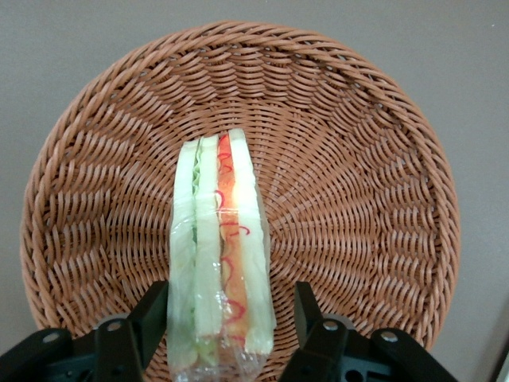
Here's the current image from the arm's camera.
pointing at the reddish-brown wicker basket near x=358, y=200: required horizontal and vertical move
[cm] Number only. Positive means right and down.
(9.6, -3.3)
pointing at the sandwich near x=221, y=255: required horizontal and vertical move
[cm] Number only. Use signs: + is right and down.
(-0.5, -2.4)
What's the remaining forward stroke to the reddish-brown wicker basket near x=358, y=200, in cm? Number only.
9.5
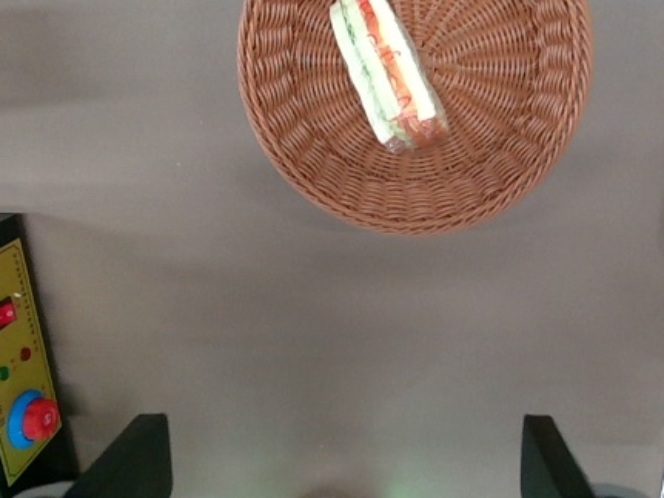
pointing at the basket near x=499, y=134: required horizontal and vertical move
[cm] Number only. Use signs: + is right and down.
(11.1, -7.7)
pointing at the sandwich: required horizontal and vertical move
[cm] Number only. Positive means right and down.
(0.6, -13.0)
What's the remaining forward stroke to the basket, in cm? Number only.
40.5
